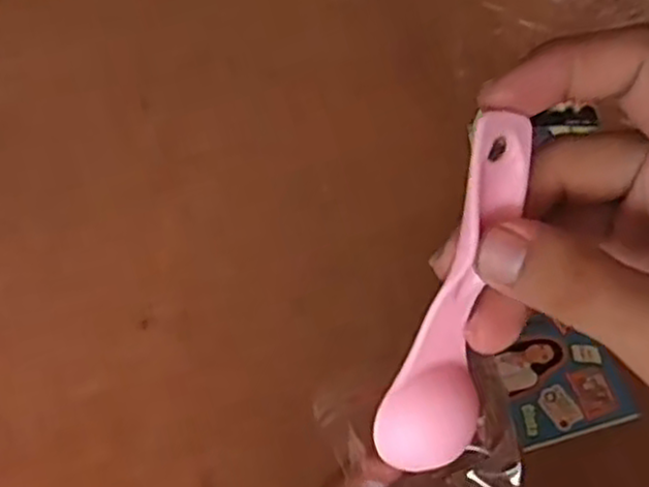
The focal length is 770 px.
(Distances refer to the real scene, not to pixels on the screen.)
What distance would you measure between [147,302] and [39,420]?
0.266 ft

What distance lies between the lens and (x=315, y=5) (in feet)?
1.82

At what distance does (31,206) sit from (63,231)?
29 mm

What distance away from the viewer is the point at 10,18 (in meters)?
0.56

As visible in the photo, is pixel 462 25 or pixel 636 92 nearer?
pixel 636 92

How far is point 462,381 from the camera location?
0.24m

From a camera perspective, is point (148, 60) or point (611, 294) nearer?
point (611, 294)

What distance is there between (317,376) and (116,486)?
0.11 m

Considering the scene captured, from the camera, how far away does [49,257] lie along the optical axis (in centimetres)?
44.5

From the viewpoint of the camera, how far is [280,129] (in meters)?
0.49

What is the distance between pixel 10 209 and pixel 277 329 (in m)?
0.18

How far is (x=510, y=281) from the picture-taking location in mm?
207

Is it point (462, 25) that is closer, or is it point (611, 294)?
point (611, 294)

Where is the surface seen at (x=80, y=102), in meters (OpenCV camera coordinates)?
(-0.161, -0.092, 0.511)

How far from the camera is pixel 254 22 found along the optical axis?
542mm

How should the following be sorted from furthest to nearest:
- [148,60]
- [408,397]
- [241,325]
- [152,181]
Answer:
[148,60], [152,181], [241,325], [408,397]

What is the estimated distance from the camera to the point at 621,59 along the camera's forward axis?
194 millimetres

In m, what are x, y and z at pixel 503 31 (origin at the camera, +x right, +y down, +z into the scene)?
(0.124, -0.147, 0.533)

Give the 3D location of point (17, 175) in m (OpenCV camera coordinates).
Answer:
(-0.190, -0.042, 0.481)

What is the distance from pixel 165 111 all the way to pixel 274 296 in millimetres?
156

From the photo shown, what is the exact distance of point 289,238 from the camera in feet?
1.46

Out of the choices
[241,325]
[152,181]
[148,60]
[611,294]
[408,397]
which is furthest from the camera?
[148,60]

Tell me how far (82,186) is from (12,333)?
101mm
